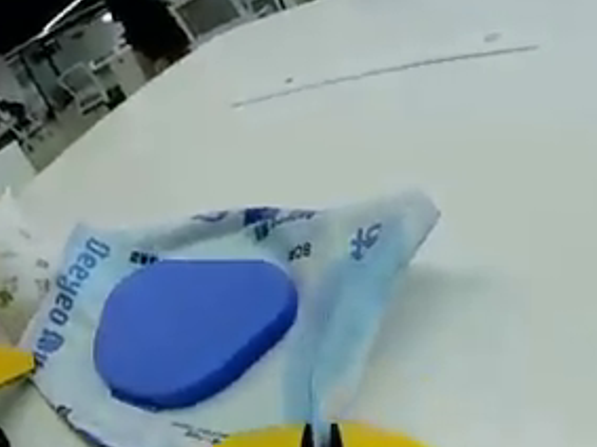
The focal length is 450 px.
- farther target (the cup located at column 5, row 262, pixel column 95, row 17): Pixel column 95, row 17.
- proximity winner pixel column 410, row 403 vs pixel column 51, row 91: Pixel column 410, row 403.
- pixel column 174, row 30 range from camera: 126.9 in.
